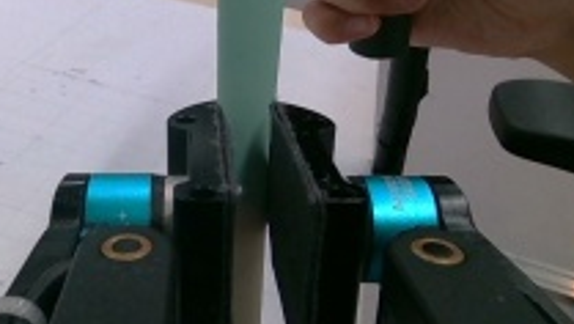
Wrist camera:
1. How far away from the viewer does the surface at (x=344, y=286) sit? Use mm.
Depth: 82 millimeters.
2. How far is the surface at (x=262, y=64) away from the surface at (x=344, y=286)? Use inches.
Just about 1.4 inches.
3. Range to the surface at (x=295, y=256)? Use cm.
Looks like 8.6 centimeters.
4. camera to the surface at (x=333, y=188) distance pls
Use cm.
I'd say 8.2 centimeters.
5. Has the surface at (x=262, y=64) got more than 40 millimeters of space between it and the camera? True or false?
true
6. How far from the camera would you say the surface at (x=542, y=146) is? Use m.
The depth is 0.372 meters.
